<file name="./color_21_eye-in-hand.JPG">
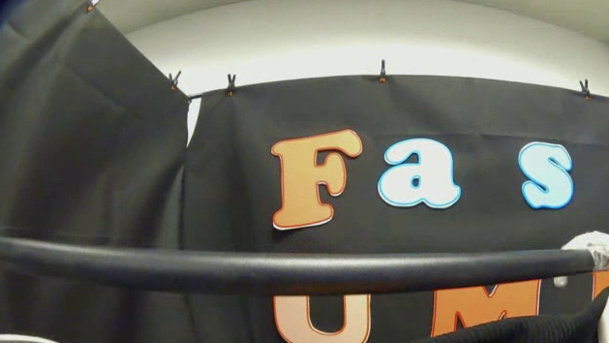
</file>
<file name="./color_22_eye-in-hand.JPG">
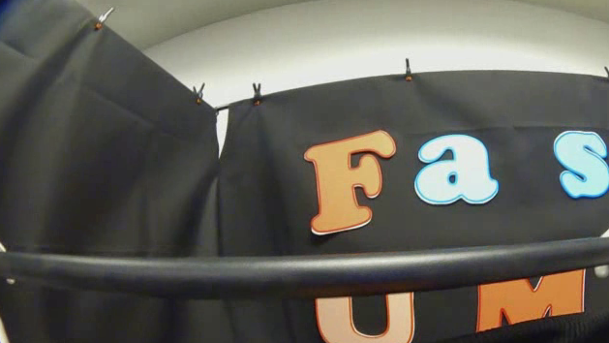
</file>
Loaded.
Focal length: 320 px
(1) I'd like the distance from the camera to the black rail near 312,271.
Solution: 4.2 inches
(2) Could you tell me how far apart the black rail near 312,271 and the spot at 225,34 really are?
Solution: 95.7 inches
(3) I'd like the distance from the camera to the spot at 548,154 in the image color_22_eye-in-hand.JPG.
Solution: 28.2 inches
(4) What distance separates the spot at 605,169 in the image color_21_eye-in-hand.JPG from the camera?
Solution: 24.5 inches
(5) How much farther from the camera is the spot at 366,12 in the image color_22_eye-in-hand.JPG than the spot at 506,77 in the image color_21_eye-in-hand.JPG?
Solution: 31.5 inches
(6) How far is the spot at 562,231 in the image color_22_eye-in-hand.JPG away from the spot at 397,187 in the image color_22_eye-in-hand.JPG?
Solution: 19.1 inches
